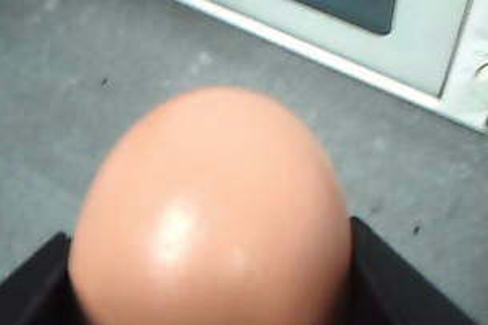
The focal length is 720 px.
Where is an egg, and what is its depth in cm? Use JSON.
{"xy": [211, 250], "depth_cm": 9.1}
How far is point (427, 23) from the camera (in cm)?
36.2
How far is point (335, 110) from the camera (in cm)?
44.9
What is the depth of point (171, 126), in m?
0.10
